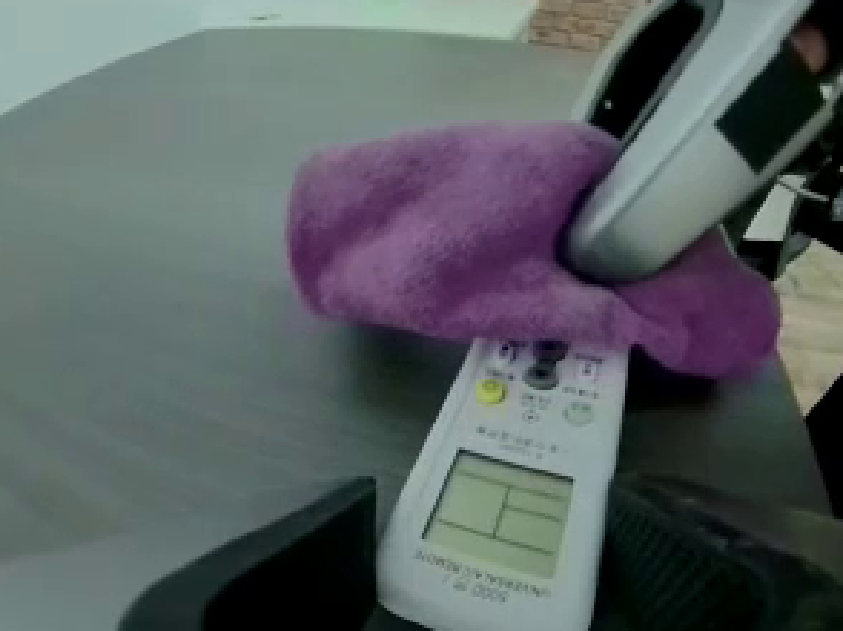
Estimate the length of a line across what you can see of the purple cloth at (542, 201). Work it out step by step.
Real size ≈ 6.1 cm
Opposite edges: (523, 340), (554, 124)
Size in pixels = √((554 − 523)² + (340 − 124)²) = 218 px
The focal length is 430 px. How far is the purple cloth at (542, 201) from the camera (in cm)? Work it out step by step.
Depth = focal length × real size ÷ size in pixels = 430 × 6.1 ÷ 218 = 12.0 cm
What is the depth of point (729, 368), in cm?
13.1
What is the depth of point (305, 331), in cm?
15.5
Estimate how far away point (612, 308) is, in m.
0.119
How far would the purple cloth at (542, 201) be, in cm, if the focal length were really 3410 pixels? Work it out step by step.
Depth = focal length × real size ÷ size in pixels = 3410 × 6.1 ÷ 218 = 95.4 cm
